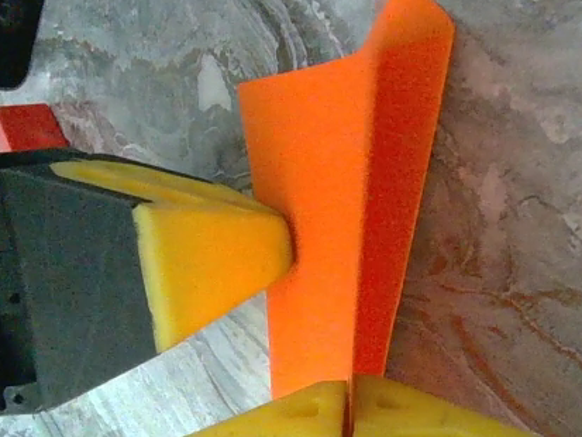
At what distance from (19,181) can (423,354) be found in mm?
98

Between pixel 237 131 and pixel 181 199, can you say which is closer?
pixel 181 199

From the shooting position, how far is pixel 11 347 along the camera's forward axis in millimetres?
147

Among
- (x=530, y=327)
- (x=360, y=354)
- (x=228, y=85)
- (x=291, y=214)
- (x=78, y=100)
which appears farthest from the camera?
(x=78, y=100)

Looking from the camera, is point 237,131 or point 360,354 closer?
point 360,354

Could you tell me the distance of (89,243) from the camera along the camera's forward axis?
0.129 m

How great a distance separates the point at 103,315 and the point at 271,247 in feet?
0.136

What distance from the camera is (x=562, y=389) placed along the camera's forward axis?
0.089 m

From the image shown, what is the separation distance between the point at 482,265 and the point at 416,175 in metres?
0.021

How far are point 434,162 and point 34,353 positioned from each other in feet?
0.343

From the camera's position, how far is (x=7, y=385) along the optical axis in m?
0.148

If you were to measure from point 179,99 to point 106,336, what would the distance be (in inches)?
3.62

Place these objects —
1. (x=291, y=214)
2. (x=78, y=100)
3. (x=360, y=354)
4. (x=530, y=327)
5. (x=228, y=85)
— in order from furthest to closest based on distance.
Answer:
(x=78, y=100)
(x=228, y=85)
(x=291, y=214)
(x=360, y=354)
(x=530, y=327)

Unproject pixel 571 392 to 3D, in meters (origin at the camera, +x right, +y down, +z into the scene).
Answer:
(0.046, 0.029, 0.088)

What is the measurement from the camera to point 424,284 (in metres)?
0.111

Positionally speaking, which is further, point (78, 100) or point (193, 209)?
point (78, 100)

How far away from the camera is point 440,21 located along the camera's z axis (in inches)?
3.68

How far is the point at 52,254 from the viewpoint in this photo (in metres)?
0.132

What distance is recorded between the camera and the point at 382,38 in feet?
0.332

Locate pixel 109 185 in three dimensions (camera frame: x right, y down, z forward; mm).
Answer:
(-43, -8, 136)

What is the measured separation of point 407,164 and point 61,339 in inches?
3.58

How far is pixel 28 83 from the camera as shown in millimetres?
392

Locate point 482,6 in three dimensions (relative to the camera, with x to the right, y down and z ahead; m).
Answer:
(0.032, -0.035, 0.088)
